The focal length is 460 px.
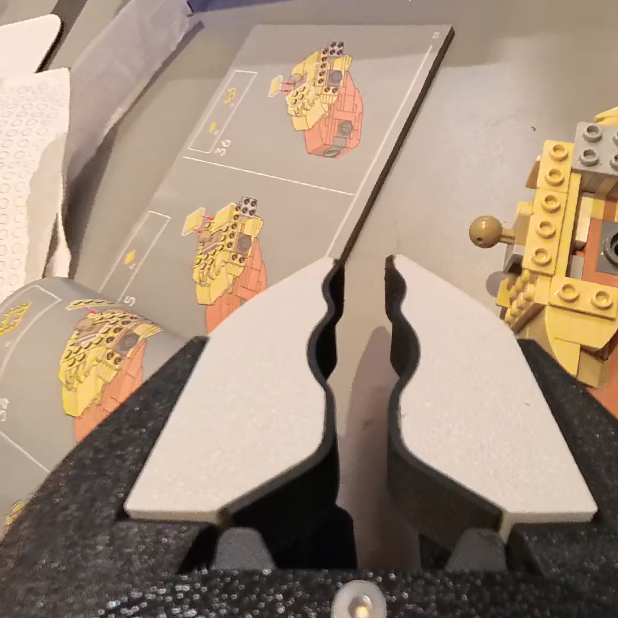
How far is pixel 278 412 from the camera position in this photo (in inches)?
3.11

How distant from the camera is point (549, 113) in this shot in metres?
0.17

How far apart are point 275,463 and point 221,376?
2.3cm

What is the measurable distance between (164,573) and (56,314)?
171 millimetres

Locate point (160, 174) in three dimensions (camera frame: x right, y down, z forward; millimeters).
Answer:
(-81, -76, 268)

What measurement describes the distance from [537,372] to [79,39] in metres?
0.43

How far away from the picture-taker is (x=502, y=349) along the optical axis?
0.09 metres

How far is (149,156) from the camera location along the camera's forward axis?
27.9 centimetres

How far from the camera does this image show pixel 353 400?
16.6cm

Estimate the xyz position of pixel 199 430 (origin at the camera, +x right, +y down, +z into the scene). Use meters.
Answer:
(-0.017, 0.019, 0.077)

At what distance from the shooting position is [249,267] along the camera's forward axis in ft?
0.68

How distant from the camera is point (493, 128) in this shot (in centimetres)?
17.7

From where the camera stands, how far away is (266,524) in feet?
0.23

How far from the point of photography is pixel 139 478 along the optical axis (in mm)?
71

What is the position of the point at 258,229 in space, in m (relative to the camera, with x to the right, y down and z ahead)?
(-0.022, -0.037, 0.213)
